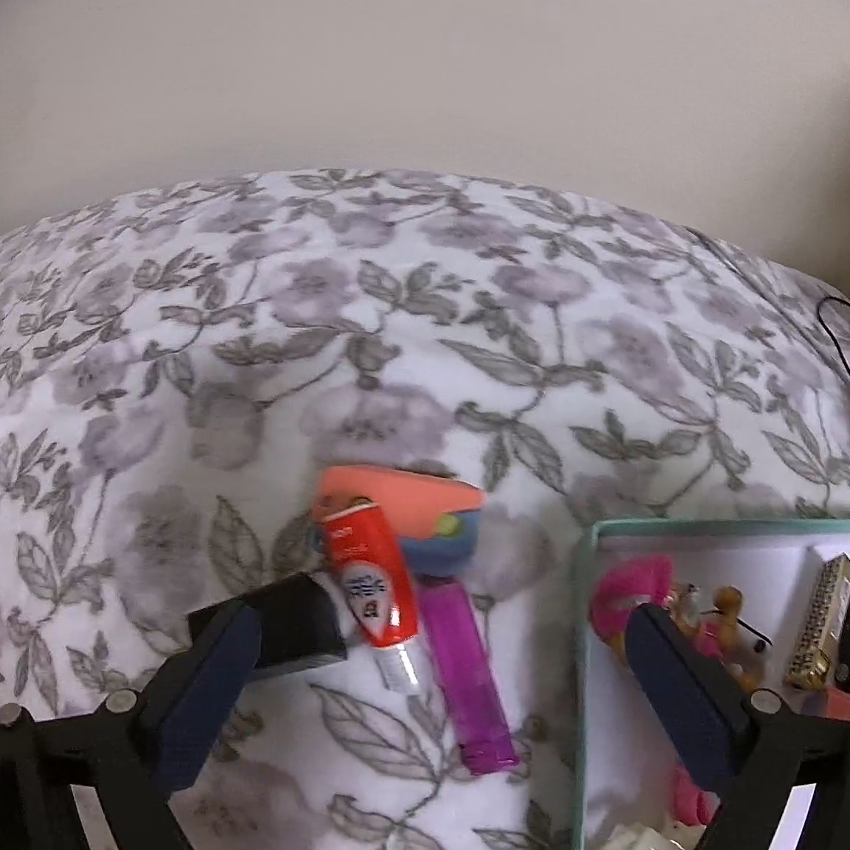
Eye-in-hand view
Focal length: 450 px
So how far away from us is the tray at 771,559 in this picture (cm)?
about 19.2cm
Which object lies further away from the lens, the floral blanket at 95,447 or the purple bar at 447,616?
the floral blanket
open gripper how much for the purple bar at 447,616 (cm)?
about 2.0cm
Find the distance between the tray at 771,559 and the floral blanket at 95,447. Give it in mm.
about 386mm
